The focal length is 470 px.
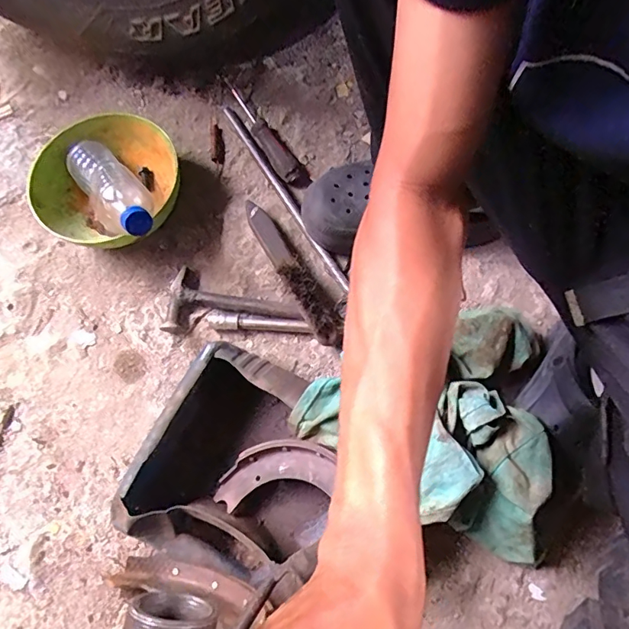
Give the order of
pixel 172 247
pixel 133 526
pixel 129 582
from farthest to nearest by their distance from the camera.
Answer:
1. pixel 172 247
2. pixel 133 526
3. pixel 129 582

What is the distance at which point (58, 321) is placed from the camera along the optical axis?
637mm

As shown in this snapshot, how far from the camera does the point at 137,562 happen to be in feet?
1.57

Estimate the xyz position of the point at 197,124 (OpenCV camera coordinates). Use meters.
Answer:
(-0.173, -0.280, 0.699)

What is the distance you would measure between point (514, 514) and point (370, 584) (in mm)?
338

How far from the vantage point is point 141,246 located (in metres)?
0.65

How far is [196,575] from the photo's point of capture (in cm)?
47.3

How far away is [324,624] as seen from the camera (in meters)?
0.21

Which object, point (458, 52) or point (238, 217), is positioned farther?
point (238, 217)

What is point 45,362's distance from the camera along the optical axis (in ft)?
2.05

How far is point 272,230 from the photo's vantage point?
24.77 inches

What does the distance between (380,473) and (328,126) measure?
566 mm

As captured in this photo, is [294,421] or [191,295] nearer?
[294,421]

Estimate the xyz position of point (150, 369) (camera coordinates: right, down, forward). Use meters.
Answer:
(-0.217, 0.073, 0.626)

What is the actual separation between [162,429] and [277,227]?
0.995 feet

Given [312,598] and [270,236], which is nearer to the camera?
[312,598]

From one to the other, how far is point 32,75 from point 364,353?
2.390ft

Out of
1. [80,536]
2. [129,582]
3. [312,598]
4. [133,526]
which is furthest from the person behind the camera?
[80,536]

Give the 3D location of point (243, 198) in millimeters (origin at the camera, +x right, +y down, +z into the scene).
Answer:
(-101, -165, 676)

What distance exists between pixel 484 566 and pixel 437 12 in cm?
57.2

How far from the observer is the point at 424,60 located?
0.859ft

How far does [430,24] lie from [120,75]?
620 millimetres

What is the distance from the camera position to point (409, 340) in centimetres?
28.0
